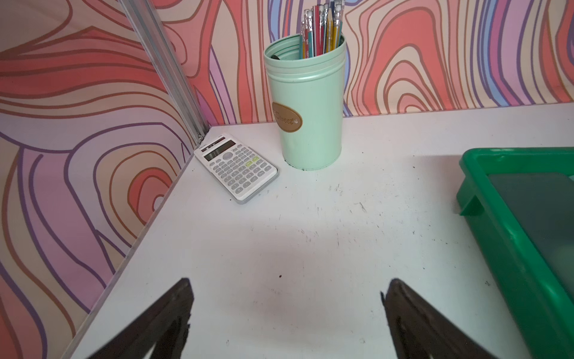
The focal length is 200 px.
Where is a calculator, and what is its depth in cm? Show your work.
Position in the image: (240, 168)
Edge pixels: (217, 180), (252, 148)
Apparent size = √((252 − 217)² + (180 − 148)²) = 47 px
Physical size ≈ 8.1 cm
Distance = focal length × physical size ÷ apparent size = 200 × 8.1 ÷ 47 = 34.5 cm
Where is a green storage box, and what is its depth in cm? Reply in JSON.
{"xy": [517, 251], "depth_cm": 15.6}
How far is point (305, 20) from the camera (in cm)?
24.9
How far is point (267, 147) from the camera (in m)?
0.39
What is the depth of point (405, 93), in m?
0.40
